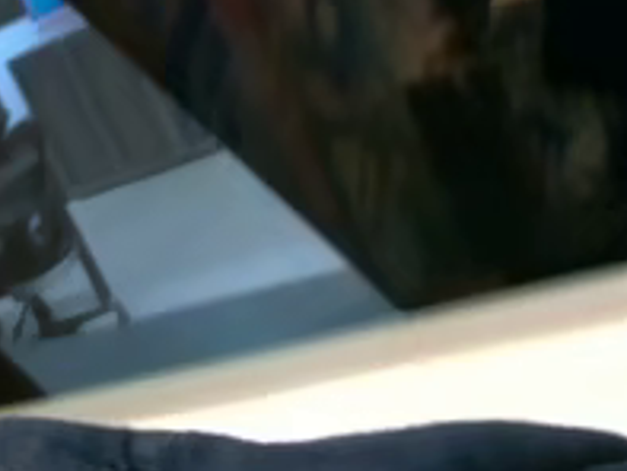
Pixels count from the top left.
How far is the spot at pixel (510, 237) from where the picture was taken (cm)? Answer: 46.3 cm
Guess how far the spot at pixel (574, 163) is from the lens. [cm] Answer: 44.2 cm
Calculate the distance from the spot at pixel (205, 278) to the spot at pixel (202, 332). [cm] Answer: 3.1 cm
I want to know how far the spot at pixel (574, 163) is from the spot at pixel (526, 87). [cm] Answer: 3.8 cm
